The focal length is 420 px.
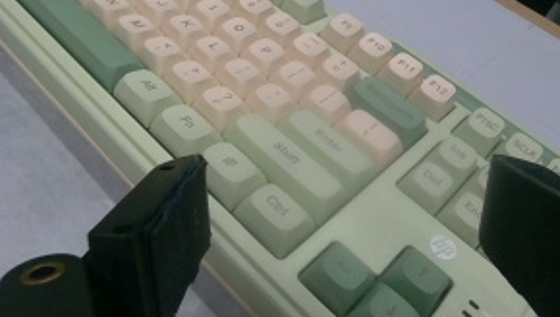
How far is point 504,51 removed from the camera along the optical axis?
0.321 meters

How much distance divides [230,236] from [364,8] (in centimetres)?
23.8

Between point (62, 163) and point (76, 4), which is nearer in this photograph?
point (62, 163)

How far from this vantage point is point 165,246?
0.241 feet

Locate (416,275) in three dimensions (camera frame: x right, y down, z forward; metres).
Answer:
(0.044, 0.037, 0.131)

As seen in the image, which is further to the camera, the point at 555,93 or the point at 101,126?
the point at 555,93

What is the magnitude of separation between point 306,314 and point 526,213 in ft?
0.230

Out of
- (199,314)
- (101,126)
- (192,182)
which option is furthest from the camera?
(101,126)

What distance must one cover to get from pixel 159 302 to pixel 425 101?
15.5 centimetres

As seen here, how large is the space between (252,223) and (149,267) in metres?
0.071

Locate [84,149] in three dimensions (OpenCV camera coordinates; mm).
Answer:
(-78, -3, 174)

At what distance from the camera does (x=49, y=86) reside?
0.589 feet

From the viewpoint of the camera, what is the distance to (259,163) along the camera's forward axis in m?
0.155

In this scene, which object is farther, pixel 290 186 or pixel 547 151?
pixel 547 151

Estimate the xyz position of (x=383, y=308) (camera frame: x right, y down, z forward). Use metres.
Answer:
(0.031, 0.044, 0.122)

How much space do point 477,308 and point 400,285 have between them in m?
0.029

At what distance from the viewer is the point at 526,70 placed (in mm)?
307

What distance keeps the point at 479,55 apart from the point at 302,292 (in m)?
0.259

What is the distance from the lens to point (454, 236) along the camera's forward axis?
150 millimetres

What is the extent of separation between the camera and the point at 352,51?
0.676ft

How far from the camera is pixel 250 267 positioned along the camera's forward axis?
132 millimetres

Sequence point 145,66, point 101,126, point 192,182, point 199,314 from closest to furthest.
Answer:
point 192,182 < point 199,314 < point 101,126 < point 145,66

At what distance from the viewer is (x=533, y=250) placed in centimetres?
7.8
